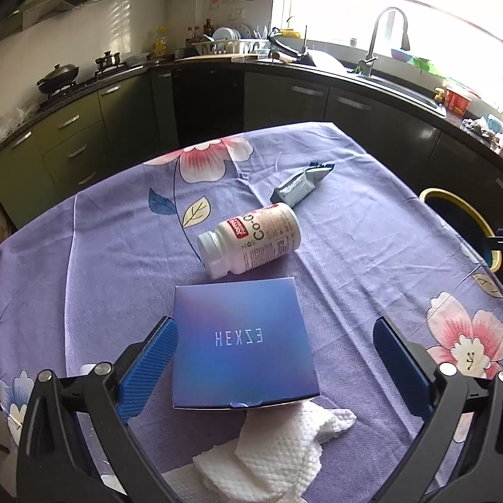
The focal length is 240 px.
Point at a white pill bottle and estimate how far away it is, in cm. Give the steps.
Pixel: (250, 240)
Edges: (202, 260), (297, 219)
Size in pixels = sqrt((297 - 202)**2 + (260 - 219)**2) = 103 px
Actual size ~ 8.6 cm
Distance = focal length * actual size / size in pixels = 240 * 8.6 / 103 = 20.0 cm
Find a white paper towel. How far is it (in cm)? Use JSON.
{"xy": [277, 457], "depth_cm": 9.8}
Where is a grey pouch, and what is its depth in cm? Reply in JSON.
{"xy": [302, 182], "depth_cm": 27.8}
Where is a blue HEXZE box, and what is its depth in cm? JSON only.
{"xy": [242, 344], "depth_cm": 12.0}
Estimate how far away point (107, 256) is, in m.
0.211
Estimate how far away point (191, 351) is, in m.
0.114
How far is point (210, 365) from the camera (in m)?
0.111
